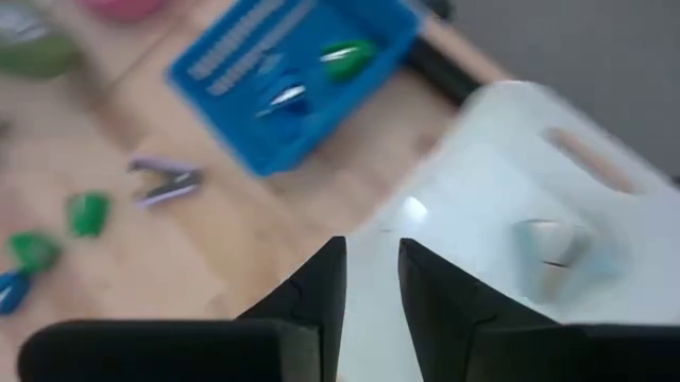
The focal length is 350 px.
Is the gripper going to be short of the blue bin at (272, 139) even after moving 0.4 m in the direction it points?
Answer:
Nope
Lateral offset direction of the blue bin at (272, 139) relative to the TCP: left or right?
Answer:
left
